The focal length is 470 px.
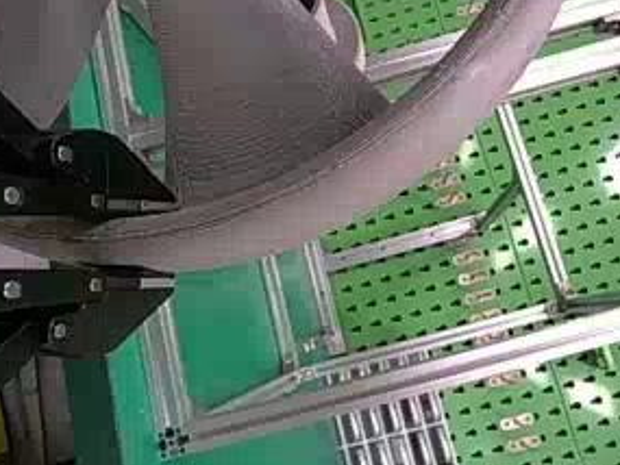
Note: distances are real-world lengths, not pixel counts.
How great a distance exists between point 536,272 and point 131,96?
986mm

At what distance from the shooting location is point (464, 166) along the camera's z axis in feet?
3.808

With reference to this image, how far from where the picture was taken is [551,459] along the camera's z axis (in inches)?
39.38

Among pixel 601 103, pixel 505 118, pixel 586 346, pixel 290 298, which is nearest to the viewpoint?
pixel 586 346

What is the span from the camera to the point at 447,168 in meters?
1.168

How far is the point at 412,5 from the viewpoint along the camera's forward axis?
4.171 feet

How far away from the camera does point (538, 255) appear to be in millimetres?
1085

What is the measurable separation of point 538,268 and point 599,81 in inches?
20.32

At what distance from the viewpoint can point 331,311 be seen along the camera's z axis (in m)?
1.132

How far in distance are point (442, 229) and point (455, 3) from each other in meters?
0.638

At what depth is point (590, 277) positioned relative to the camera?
105.1 centimetres

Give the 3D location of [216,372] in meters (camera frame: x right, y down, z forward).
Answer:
(-0.089, 0.137, 0.467)

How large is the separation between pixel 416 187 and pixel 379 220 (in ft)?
0.411

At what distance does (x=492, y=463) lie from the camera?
3.354 ft

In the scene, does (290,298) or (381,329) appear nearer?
(290,298)

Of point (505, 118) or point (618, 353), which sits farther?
point (618, 353)

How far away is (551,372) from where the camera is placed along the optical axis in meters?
1.032

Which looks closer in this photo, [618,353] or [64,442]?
[618,353]

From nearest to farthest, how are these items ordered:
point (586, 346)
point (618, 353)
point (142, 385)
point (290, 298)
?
point (586, 346) < point (142, 385) < point (290, 298) < point (618, 353)

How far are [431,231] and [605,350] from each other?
47.2cm

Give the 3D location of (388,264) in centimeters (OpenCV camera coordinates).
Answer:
(19.7, 7.8, 115.2)

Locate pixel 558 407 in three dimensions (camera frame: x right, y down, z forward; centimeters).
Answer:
(57.3, 40.6, 101.5)

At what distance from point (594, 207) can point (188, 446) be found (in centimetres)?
110.1
